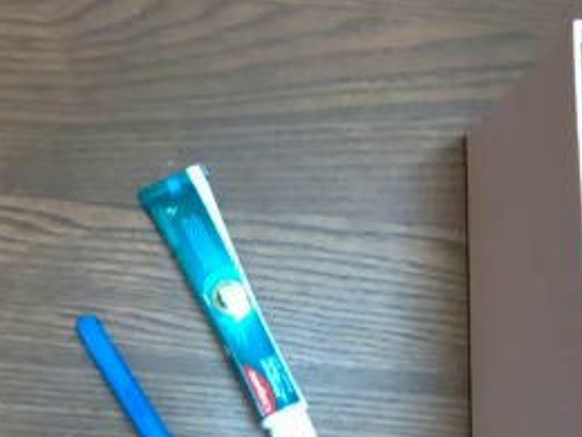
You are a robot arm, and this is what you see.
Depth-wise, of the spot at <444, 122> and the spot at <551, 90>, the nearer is the spot at <551, 90>.
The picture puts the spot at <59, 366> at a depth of 311 mm.
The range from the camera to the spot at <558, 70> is 297 mm.
